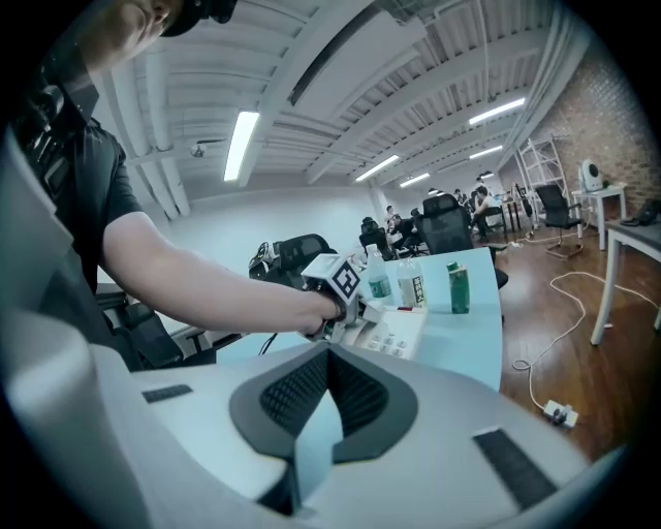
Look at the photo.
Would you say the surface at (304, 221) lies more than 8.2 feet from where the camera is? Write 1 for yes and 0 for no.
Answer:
1
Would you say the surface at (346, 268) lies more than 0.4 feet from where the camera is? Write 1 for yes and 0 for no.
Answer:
1
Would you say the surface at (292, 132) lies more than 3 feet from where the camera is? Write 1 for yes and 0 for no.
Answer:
1
